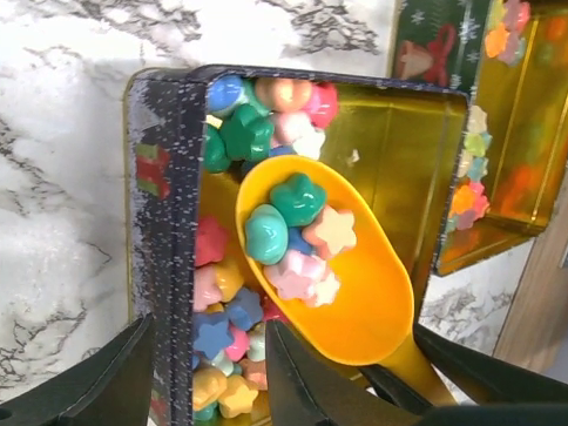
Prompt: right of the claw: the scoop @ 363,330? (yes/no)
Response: Yes

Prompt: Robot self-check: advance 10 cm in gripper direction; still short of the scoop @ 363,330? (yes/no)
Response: No

